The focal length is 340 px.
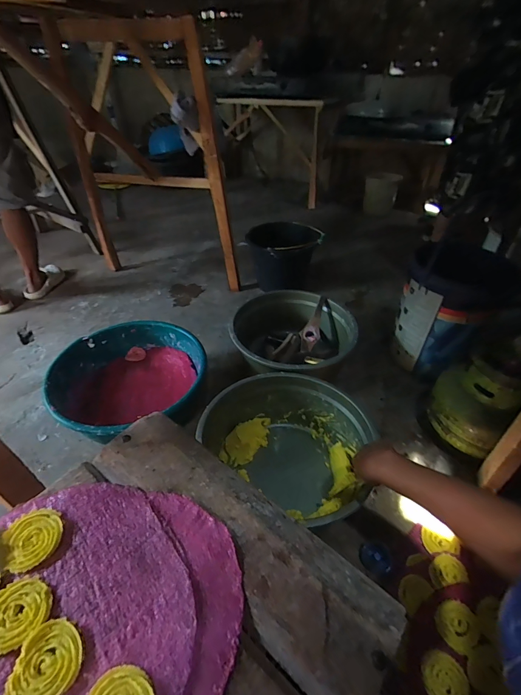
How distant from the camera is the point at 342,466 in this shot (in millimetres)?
867

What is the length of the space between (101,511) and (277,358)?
685mm

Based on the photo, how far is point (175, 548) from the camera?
0.465 m

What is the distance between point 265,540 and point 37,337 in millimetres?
1267

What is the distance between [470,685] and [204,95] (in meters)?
1.578

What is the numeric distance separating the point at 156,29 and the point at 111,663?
153.5cm

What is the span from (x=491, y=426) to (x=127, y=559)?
856mm

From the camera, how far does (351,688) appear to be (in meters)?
0.363

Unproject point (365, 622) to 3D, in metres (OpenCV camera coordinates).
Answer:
(0.124, 0.323, 0.401)

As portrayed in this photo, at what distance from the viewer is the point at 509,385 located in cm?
76.6

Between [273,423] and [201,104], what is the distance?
1061mm

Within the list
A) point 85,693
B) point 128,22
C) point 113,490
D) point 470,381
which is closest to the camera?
point 85,693

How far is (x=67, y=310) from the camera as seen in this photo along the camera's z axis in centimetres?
145.8

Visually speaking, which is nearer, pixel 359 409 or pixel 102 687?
pixel 102 687

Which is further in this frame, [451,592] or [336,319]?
[336,319]

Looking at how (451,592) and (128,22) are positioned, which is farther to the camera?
(128,22)

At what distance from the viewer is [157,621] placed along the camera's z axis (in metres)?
0.404

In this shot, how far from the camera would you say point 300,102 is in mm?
2159

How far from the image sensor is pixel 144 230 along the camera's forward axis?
2193mm

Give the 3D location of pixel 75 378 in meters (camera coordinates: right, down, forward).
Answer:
(-0.556, 0.092, 1.027)

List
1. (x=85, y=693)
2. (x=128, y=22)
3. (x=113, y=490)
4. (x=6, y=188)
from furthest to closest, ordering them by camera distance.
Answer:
1. (x=6, y=188)
2. (x=128, y=22)
3. (x=113, y=490)
4. (x=85, y=693)

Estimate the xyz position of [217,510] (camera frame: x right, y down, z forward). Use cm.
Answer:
(-6.4, 24.1, 50.7)

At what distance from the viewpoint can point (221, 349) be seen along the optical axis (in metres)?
1.266
